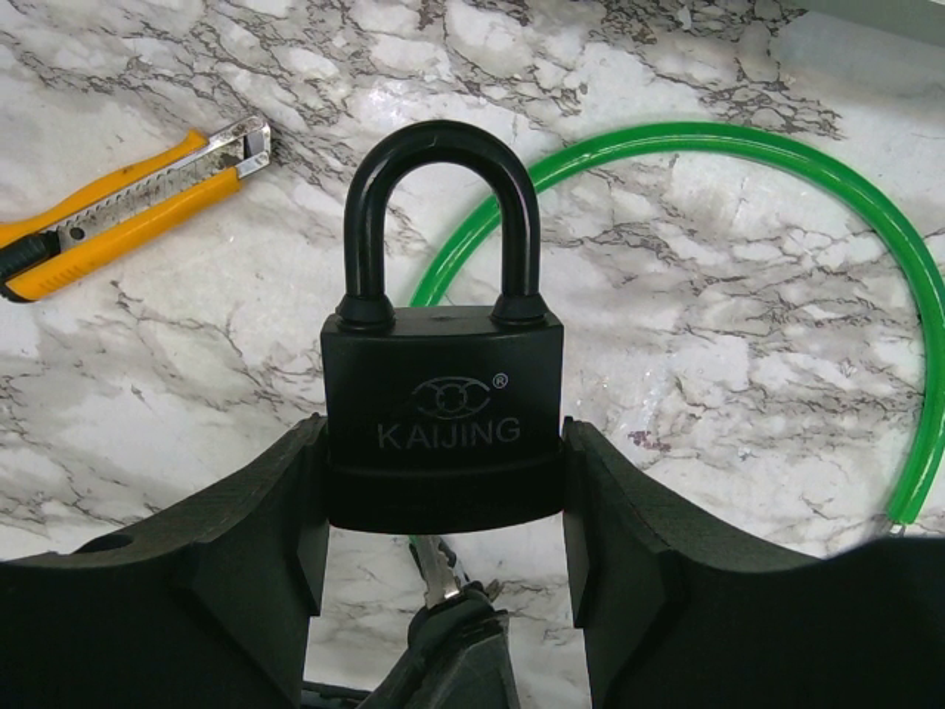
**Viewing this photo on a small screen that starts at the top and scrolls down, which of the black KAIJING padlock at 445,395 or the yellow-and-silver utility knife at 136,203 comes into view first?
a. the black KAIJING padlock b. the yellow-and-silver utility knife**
b

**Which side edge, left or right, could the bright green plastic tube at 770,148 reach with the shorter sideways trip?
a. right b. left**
a

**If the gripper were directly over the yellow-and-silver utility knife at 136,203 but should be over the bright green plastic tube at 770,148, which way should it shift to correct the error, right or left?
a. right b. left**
a

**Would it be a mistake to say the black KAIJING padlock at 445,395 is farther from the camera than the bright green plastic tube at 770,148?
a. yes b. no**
a

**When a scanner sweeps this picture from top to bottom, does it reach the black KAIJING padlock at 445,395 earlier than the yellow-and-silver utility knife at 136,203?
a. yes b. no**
b

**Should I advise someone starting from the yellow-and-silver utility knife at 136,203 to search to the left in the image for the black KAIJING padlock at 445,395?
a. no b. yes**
a

